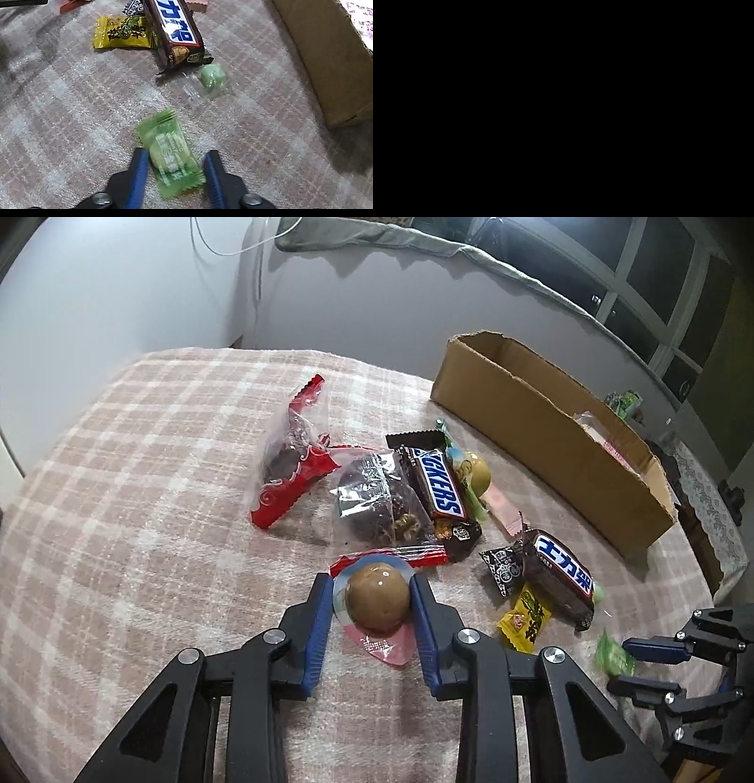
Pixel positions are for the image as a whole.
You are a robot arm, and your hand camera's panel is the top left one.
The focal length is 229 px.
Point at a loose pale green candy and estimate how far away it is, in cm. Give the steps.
Pixel: (212, 79)
Endpoints: (204, 64), (218, 86)
Span in the image = √((218 − 204)² + (86 − 64)²) = 26 px
Physical span ≈ 1.6 cm
Depth = focal length × physical span / span in the image = 229 × 1.6 / 26 = 14.1 cm
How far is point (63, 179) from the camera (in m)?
0.12
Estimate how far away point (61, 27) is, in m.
0.17
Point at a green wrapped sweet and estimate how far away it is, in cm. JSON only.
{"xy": [171, 154], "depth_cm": 12.2}
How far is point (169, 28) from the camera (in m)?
0.14
